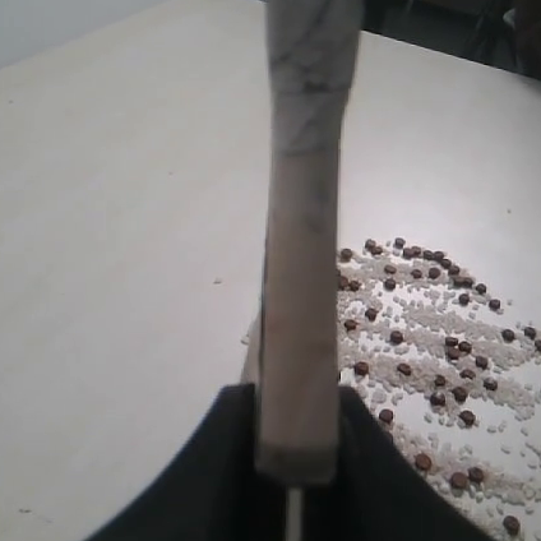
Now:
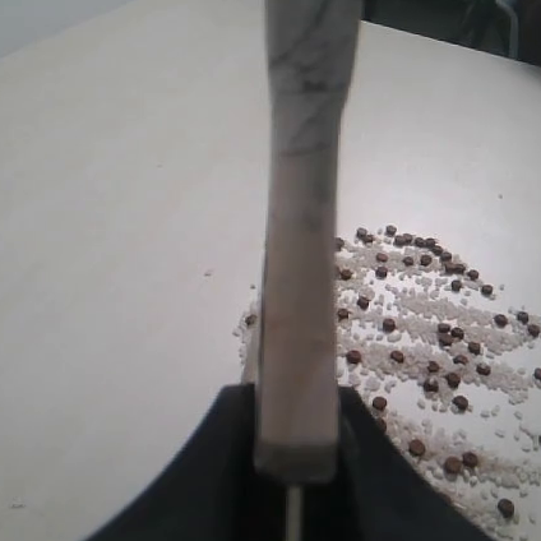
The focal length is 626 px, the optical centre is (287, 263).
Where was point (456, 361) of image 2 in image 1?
[463, 375]
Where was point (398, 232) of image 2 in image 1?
[407, 245]
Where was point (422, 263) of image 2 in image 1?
[431, 276]
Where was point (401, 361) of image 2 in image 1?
[408, 374]
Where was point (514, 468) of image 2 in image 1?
[520, 485]
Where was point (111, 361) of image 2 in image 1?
[119, 367]
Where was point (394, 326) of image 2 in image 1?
[402, 338]
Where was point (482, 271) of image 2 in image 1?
[490, 285]
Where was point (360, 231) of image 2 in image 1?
[369, 243]
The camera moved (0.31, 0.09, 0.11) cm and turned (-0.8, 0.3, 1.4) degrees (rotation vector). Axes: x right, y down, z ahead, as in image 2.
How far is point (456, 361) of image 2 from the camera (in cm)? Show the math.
Match in image 1: (463, 375)
Lens distortion: small
Without the rotation = (463, 375) rotated by (0.8, -0.3, -1.4) degrees = (462, 362)
Shift in x = 462 - 456 = 6 px, too small to triangulate
Depth by eye ≈ 34.8 cm
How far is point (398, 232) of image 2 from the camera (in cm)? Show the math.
Match in image 1: (407, 245)
Lens distortion: small
Without the rotation = (407, 245) rotated by (0.8, -0.3, -1.4) degrees = (403, 233)
Shift in x = 403 - 398 = 5 px, too small to triangulate
Depth by eye ≈ 44.8 cm
